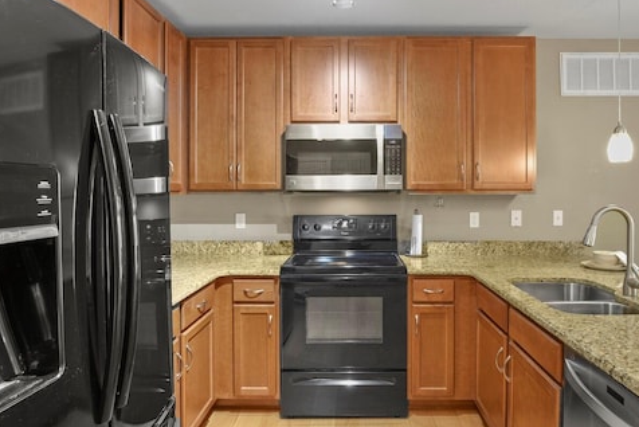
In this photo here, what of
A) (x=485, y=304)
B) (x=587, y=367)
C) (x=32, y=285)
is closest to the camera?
(x=32, y=285)

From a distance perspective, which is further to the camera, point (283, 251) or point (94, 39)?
point (283, 251)

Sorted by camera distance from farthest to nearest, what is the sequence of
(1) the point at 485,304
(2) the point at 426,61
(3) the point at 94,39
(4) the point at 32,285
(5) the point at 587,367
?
(2) the point at 426,61, (1) the point at 485,304, (5) the point at 587,367, (3) the point at 94,39, (4) the point at 32,285

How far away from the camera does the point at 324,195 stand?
3.36 m

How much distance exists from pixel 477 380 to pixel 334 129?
1.76 m

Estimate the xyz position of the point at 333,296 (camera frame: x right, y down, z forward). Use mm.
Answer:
(90, 486, 2728)

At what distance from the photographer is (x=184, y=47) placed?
3006 mm

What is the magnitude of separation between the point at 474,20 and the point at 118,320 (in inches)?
108

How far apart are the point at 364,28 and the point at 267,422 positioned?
2560 millimetres

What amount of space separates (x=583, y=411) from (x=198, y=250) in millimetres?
2617

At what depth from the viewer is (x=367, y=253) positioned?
10.6 ft

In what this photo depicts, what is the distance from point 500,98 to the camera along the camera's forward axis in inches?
115

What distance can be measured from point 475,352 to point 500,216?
108 centimetres

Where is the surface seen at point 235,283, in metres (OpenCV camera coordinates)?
(-0.50, 0.42, 2.81)

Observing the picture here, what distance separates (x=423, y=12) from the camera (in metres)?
2.71

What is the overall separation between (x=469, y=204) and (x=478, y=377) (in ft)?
4.04

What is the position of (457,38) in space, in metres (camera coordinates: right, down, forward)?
(0.92, -1.17, 2.91)

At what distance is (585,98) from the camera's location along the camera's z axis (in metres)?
3.21

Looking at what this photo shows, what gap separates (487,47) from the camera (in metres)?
2.90

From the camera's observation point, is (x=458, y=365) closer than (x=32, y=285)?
No

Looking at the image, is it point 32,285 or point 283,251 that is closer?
point 32,285

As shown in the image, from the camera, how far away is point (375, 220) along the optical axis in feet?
10.8

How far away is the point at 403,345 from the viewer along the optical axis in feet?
8.98
